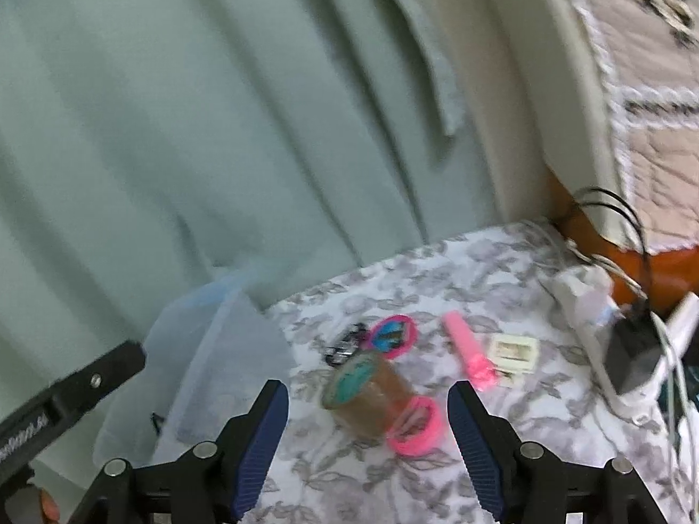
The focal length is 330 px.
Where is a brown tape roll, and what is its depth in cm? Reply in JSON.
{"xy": [365, 393], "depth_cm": 29.3}
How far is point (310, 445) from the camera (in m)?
0.361
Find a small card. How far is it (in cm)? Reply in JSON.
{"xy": [511, 352], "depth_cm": 29.9}
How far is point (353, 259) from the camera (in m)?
0.540
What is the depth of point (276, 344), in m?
0.452
